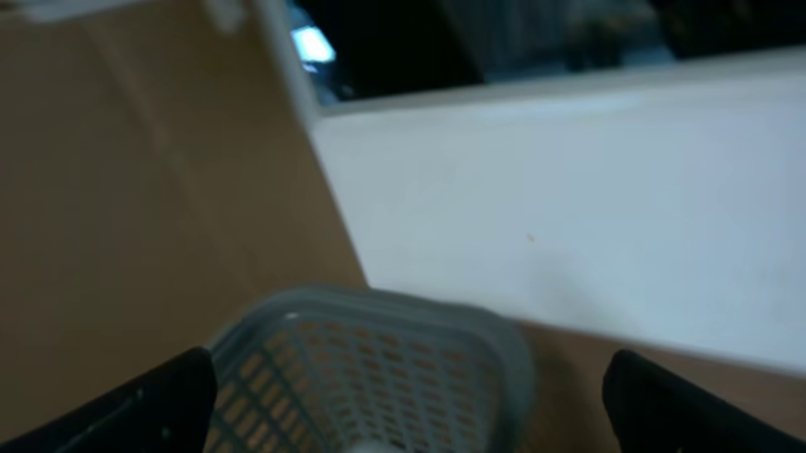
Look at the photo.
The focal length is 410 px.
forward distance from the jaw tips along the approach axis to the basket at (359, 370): 26 cm.
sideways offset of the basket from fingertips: 5 cm left.
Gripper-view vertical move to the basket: Down.
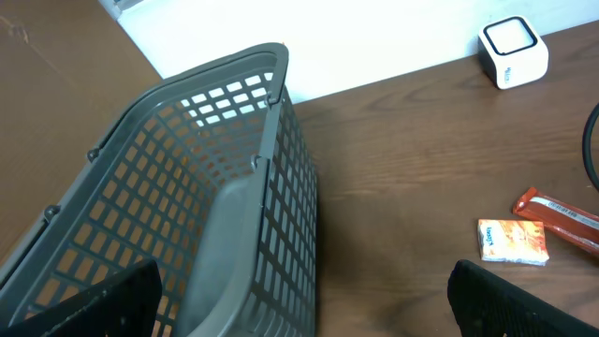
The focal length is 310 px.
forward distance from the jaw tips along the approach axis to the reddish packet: 25 cm.
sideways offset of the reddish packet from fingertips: 34 cm right.
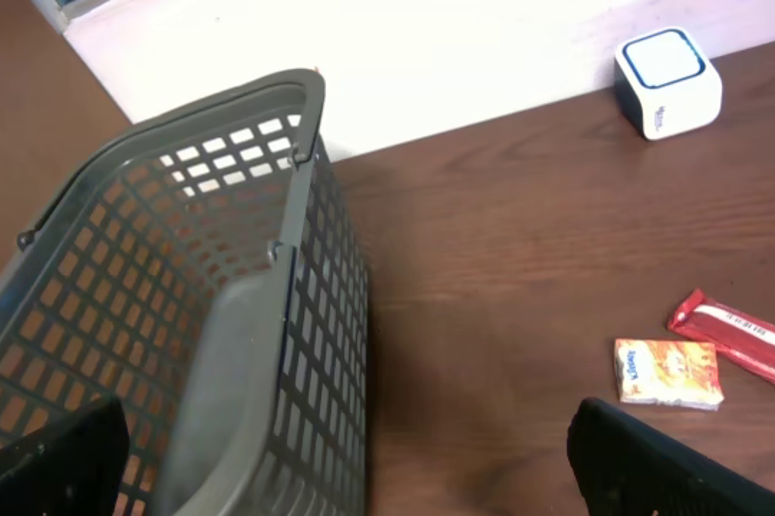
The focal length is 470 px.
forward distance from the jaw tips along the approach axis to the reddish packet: 24 cm.
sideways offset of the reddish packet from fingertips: 34 cm right.
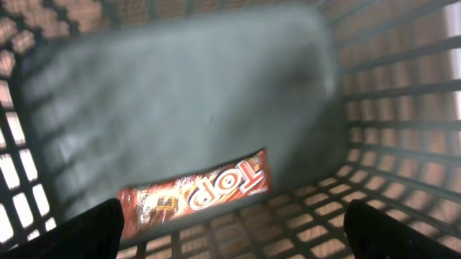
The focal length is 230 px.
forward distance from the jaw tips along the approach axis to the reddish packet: 12 cm.
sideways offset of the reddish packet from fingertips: 8 cm left.
